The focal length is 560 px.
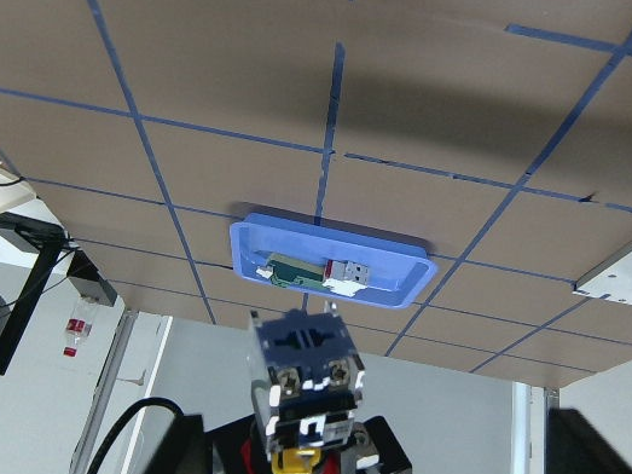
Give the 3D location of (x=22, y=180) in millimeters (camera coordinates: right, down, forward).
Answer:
(-528, -102, 1020)

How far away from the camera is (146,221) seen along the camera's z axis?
38.65 inches

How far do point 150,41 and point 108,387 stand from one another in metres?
1.124

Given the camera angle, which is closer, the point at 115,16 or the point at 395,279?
the point at 115,16

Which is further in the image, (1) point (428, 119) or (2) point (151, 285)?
(2) point (151, 285)

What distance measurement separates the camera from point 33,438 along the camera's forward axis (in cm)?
243.7

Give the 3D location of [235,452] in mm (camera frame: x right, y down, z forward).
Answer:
(-34, 92, 243)

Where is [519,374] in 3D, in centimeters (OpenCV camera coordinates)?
(53.6, 36.2, 147.0)

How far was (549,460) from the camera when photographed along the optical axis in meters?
0.144

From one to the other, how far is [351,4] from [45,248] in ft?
3.595

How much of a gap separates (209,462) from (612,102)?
50.4 centimetres

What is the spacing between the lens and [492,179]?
676mm

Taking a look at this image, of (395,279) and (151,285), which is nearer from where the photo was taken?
(395,279)

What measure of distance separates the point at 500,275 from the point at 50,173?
737 mm

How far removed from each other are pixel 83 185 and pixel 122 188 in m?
0.068

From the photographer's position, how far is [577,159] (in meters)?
0.608

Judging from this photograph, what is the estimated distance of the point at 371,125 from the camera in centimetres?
61.9

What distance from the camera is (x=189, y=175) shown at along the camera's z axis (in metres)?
0.801

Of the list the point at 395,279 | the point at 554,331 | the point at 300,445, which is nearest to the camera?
the point at 300,445

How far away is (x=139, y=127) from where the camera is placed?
27.95 inches

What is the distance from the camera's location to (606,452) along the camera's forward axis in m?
0.121

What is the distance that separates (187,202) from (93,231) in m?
0.292

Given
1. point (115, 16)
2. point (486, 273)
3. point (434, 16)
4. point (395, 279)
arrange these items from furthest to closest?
point (395, 279), point (486, 273), point (115, 16), point (434, 16)
